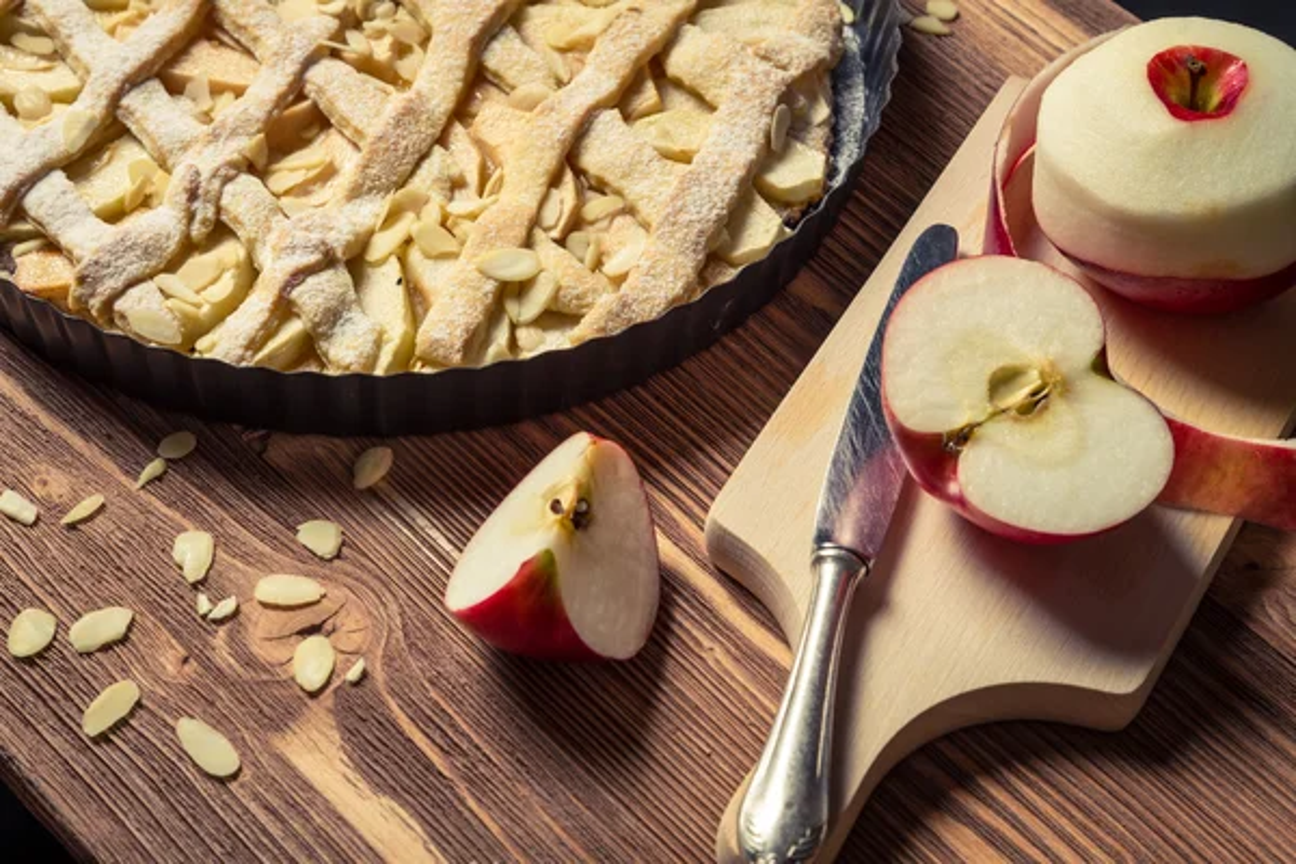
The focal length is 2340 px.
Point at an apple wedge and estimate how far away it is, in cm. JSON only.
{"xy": [564, 560], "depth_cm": 57.5}
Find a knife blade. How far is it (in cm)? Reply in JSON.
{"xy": [867, 428], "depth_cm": 61.2}
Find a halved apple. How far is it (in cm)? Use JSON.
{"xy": [1018, 402], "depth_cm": 58.2}
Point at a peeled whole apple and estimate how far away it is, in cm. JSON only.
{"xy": [1173, 163], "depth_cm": 60.5}
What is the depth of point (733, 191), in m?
0.650
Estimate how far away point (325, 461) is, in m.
0.629
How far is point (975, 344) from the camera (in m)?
0.592
